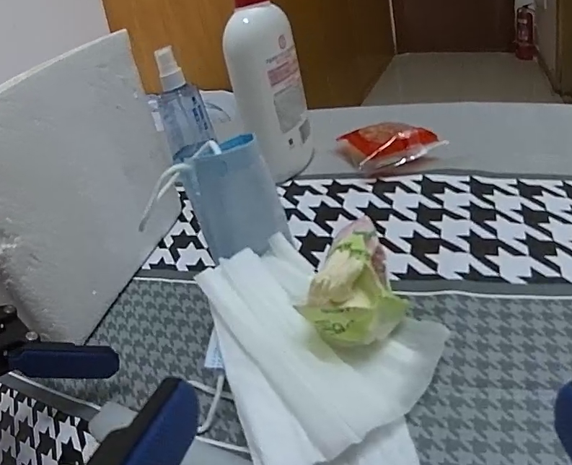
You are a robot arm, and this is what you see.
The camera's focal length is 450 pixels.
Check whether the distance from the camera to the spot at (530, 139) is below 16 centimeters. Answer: No
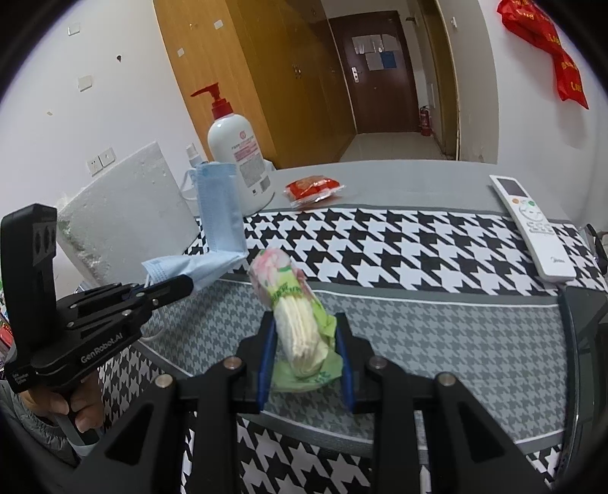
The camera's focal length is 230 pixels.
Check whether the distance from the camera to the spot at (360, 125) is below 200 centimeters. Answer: No
